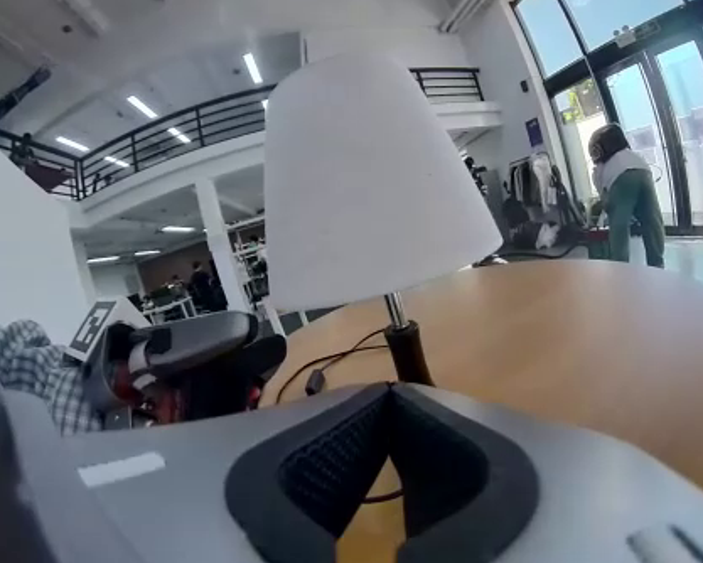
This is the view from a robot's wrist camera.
**Question:** Camera distance of the spot at (321, 42)?
**Answer:** 10.3 feet from the camera.

**Question:** please estimate depth for the spot at (619, 270)
**Answer:** 1.3 feet, roughly.

**Question:** Which of these two is further from the camera: the spot at (599, 73), the lamp stem?
**Answer:** The spot at (599, 73) is more distant.

